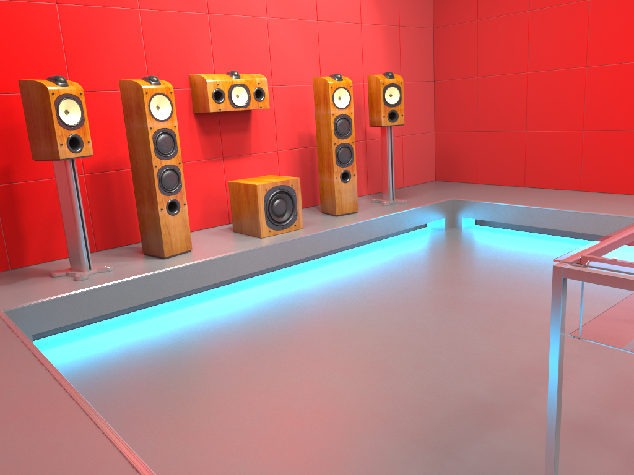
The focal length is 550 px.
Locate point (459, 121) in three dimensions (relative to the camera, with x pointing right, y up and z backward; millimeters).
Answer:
(1391, 1132, -5353)

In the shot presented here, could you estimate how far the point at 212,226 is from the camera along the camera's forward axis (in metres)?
4.07

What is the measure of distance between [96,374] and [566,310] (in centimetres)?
225

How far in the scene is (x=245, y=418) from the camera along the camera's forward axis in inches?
77.5

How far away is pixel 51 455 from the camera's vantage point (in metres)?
1.39

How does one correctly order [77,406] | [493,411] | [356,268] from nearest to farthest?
1. [77,406]
2. [493,411]
3. [356,268]

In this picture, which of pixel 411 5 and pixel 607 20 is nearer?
pixel 607 20

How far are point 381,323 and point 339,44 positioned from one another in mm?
2787

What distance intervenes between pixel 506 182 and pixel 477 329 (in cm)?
286

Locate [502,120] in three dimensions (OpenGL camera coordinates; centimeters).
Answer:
(169, 106, -501)

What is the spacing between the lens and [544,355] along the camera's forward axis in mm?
2299

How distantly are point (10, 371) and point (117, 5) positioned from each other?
245cm

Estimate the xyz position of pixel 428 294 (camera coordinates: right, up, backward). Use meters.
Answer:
(0.63, -0.32, -3.11)

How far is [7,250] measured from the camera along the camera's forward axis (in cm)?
320

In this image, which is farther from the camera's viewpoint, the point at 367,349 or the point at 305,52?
the point at 305,52

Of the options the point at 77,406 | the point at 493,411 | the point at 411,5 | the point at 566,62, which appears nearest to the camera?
the point at 77,406

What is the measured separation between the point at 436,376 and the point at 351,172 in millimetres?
2267

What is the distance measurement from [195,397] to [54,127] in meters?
1.57

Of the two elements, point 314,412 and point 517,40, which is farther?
point 517,40

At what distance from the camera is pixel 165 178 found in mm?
3182

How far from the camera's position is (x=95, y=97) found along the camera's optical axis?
11.2 feet

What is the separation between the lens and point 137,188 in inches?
129

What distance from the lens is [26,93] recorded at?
279 centimetres
